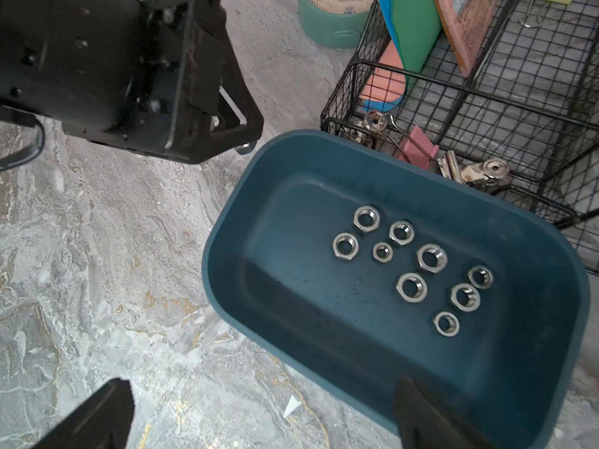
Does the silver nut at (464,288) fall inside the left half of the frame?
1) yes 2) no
2

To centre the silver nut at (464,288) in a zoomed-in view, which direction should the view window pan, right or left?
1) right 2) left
1

